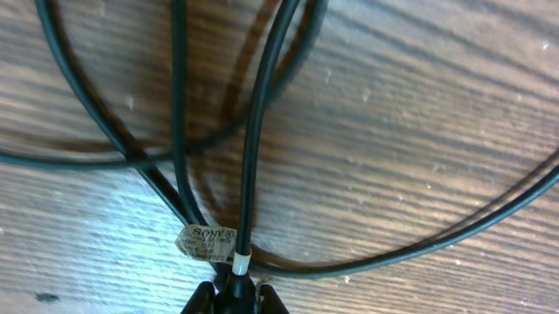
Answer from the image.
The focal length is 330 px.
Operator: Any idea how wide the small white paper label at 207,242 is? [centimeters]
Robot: 1.1 cm.
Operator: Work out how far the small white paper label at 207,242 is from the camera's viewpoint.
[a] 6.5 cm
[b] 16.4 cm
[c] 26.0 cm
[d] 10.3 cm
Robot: [d] 10.3 cm
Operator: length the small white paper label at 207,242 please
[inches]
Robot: 0.7 in.
